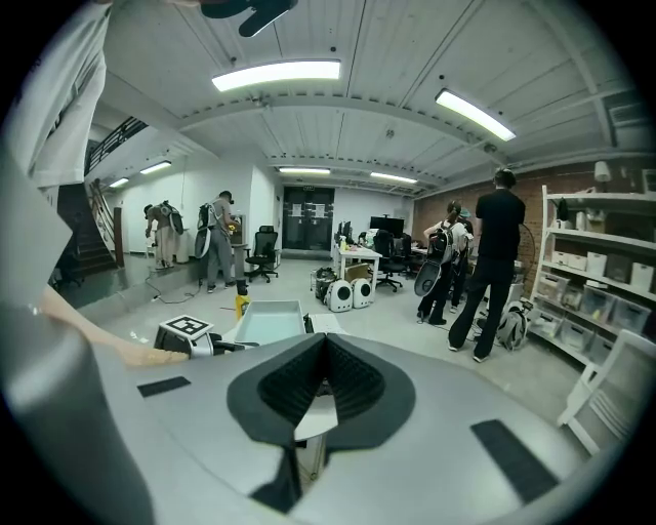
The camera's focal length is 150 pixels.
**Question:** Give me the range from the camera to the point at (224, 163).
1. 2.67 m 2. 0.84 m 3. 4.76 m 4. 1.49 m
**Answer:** 1

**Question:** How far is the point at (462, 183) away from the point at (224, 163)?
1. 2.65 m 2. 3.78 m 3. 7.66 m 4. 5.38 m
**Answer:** 4

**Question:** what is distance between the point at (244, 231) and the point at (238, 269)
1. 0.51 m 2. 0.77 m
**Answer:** 2

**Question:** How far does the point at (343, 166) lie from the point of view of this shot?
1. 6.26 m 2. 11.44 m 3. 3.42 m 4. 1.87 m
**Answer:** 3

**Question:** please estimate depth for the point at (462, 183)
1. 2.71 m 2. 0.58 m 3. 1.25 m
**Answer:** 1

